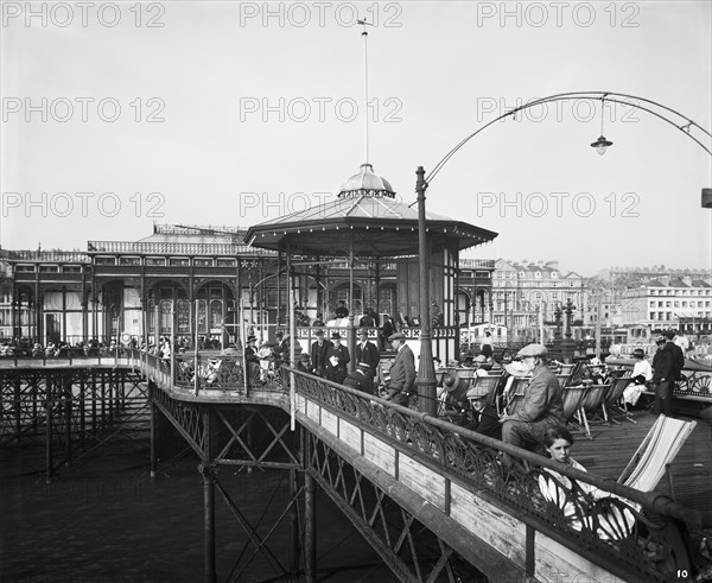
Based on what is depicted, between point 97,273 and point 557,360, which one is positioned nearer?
point 557,360

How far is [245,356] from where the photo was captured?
50.8 feet

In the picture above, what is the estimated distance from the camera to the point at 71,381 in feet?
110

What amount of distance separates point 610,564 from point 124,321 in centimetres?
4864

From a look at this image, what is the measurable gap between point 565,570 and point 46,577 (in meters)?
18.0

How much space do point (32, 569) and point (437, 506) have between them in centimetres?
1672

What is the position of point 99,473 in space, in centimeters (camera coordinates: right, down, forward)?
(-1138, 804, 2889)

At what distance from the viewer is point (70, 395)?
33.3 metres

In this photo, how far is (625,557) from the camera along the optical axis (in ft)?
13.8

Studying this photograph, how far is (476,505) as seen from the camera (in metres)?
6.34

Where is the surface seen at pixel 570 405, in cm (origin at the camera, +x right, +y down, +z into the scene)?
(369, 196, 1124)

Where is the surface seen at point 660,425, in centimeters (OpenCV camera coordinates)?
(300, 132, 644)

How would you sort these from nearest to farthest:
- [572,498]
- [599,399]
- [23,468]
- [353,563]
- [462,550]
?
1. [572,498]
2. [462,550]
3. [599,399]
4. [353,563]
5. [23,468]

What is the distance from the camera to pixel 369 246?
22.8 meters

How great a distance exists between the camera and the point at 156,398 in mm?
26484

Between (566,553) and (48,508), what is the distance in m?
24.4

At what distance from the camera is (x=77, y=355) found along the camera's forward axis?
1296 inches

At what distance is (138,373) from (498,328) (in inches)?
2063

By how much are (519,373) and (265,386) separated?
7.27 m

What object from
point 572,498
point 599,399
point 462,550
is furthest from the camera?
point 599,399

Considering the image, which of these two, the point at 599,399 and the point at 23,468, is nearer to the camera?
the point at 599,399

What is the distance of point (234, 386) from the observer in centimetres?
1614

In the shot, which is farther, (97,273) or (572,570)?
(97,273)
